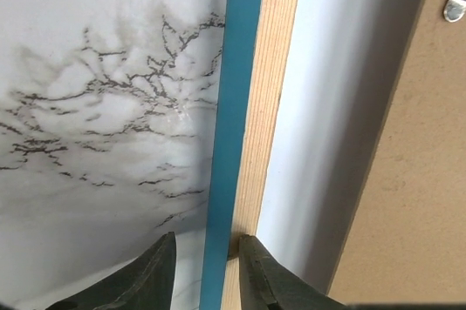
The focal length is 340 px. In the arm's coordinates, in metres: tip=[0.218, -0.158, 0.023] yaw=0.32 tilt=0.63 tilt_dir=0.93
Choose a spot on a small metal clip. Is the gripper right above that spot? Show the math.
Small metal clip: pixel (459, 1)
Going straight down, the gripper lands at: (195, 229)
Error right in the image ≈ 0.114 m
Error up in the image ≈ 0.091 m
Image right, in the arm's axes = (cos(yaw), sin(yaw)) = (cos(0.32), sin(0.32)) = (0.949, 0.315)
Image up, in the arm's axes = (-sin(yaw), cos(yaw)) = (-0.315, 0.949)
Move = error right × image right + error up × image up = 0.114 × (0.949, 0.315) + 0.091 × (-0.315, 0.949) = (0.080, 0.122) m
Target = tip + move = (0.218, -0.158) + (0.080, 0.122) = (0.298, -0.036) m
Distance to move = √(0.080² + 0.122²) = 0.146 m
Lined up (within 0.02 m)? 0.146 ≥ 0.02, so no
